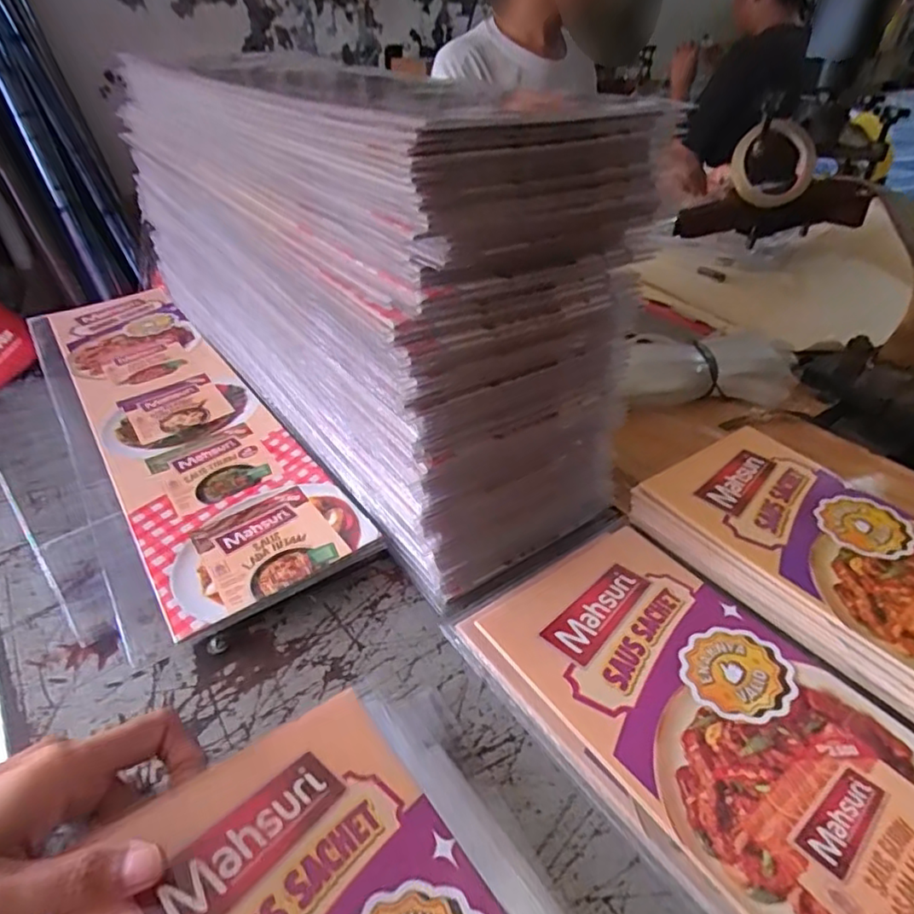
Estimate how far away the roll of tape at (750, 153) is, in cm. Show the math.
Opposite edges: (772, 119), (772, 208)
True span ≈ 10.8 cm
Span in the image = 208 − 119 = 89 px
Focal length ≈ 610 px
Distance = focal length × true span ÷ span in the image = 610 × 10.8 ÷ 89 = 74.0 cm
